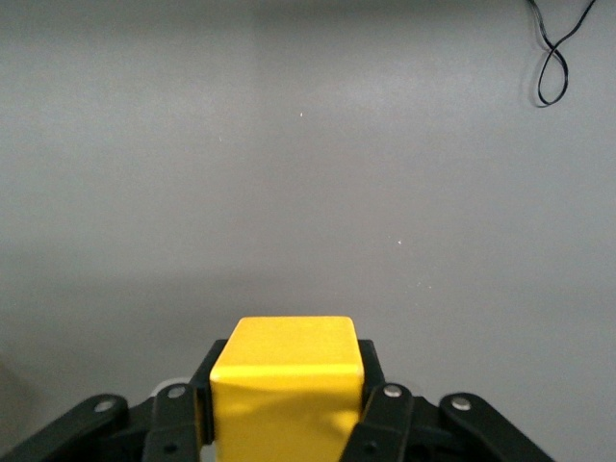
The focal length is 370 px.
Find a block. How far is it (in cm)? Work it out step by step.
Pixel: (286, 380)
Edges: (211, 388), (363, 388)
Span in pixels = 363 - 211 = 152 px
Actual span ≈ 4.8 cm
Depth = focal length × actual span / span in pixels = 370 × 4.8 / 152 = 11.7 cm
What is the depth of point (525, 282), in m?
0.562
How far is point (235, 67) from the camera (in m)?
0.515
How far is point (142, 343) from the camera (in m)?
0.602
